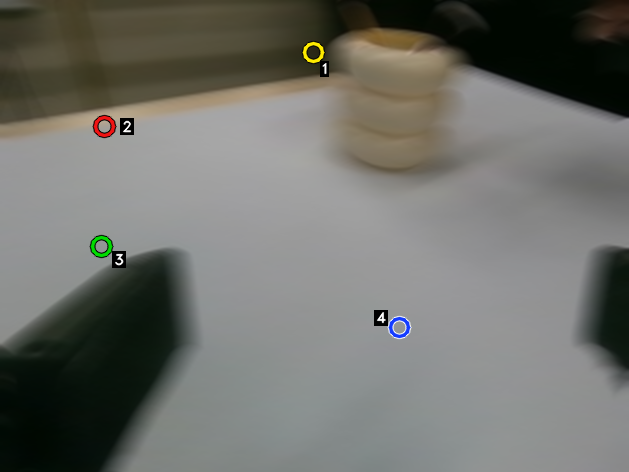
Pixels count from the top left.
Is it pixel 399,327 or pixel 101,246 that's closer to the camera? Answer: pixel 399,327
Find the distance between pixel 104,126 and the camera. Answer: approx. 41 cm
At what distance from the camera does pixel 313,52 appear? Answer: approx. 179 cm
